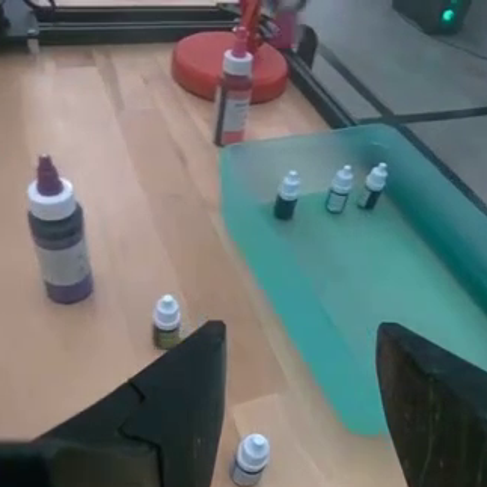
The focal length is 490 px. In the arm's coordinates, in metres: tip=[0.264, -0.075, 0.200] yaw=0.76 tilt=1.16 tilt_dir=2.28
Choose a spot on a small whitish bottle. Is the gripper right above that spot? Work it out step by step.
Small whitish bottle: pixel (343, 180)
Going straight down, the gripper lands: below the picture
Error right in the picture ≈ 0.089 m
Error up in the picture ≈ 0.316 m
Picture right, in the arm's axes = (cos(yaw), sin(yaw)) = (cos(0.76), sin(0.76)) = (0.725, 0.689)
Picture up, in the arm's axes = (-sin(yaw), cos(yaw)) = (-0.689, 0.725)
Move = error right × picture right + error up × picture up = 0.089 × (0.725, 0.689) + 0.316 × (-0.689, 0.725) = (-0.153, 0.290) m
New position = tip + move = (0.264, -0.075) + (-0.153, 0.290) = (0.111, 0.215) m
Length of the move = √((-0.153)² + 0.290²) = 0.328 m
Lined up (within 0.02 m)? 0.328 ≥ 0.02, so no
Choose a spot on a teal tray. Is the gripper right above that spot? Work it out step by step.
Teal tray: pixel (410, 263)
Going straight down, the gripper lands: below the picture
Error right in the picture ≈ 0.157 m
Error up in the picture ≈ 0.260 m
Picture right, in the arm's axes = (cos(yaw), sin(yaw)) = (cos(0.76), sin(0.76)) = (0.725, 0.689)
Picture up, in the arm's axes = (-sin(yaw), cos(yaw)) = (-0.689, 0.725)
Move = error right × picture right + error up × picture up = 0.157 × (0.725, 0.689) + 0.260 × (-0.689, 0.725) = (-0.065, 0.297) m
New position = tip + move = (0.264, -0.075) + (-0.065, 0.297) = (0.199, 0.222) m
Length of the move = √((-0.065)² + 0.297²) = 0.304 m
Lined up (within 0.02 m)? 0.304 ≥ 0.02, so no
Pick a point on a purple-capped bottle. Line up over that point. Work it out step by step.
Purple-capped bottle: pixel (55, 213)
Going straight down, the gripper lands: below the picture
Error right in the picture ≈ -0.122 m
Error up in the picture ≈ 0.177 m
Picture right, in the arm's axes = (cos(yaw), sin(yaw)) = (cos(0.76), sin(0.76)) = (0.725, 0.689)
Picture up, in the arm's axes = (-sin(yaw), cos(yaw)) = (-0.689, 0.725)
Move = error right × picture right + error up × picture up = -0.122 × (0.725, 0.689) + 0.177 × (-0.689, 0.725) = (-0.210, 0.044) m
New position = tip + move = (0.264, -0.075) + (-0.210, 0.044) = (0.054, -0.031) m
Length of the move = √((-0.210)² + 0.044²) = 0.215 m
Lined up before moving (within 0.02 m)? 0.215 ≥ 0.02, so no
